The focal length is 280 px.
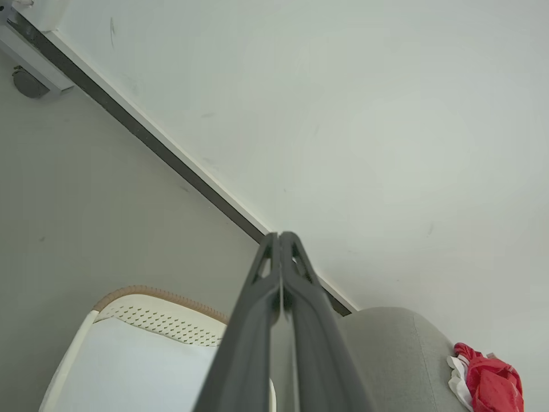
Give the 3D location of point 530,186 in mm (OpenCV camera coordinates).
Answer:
(628, -48, 664)

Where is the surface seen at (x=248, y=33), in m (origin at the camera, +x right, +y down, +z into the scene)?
(-0.054, -0.356, 0.587)

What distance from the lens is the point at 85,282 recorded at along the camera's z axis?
1.555 feet

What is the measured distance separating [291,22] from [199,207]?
1.622ft

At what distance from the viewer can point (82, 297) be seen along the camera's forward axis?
0.458 m

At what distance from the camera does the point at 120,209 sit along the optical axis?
60.0 cm

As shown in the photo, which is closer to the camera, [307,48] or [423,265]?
[307,48]

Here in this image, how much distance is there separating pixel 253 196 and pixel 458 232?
58.0 centimetres

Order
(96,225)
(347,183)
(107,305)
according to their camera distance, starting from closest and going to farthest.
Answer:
(107,305) < (96,225) < (347,183)

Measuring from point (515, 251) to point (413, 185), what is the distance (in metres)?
0.378

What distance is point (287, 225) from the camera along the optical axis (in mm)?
834

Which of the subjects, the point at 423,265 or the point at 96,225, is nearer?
the point at 96,225

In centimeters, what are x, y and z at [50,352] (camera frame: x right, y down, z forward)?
(-33.0, 21.5, 38.6)

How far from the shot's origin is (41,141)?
54.6 centimetres

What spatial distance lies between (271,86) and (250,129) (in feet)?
0.365

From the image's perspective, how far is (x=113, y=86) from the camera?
2.226 feet

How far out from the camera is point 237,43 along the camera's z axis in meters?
0.599

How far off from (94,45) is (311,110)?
0.519 metres

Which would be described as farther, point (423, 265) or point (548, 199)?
point (423, 265)

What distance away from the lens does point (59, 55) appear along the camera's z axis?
64.3 centimetres

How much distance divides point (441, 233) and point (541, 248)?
28.0cm

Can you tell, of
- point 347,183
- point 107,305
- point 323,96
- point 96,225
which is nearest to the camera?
point 107,305

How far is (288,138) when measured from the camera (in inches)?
27.35
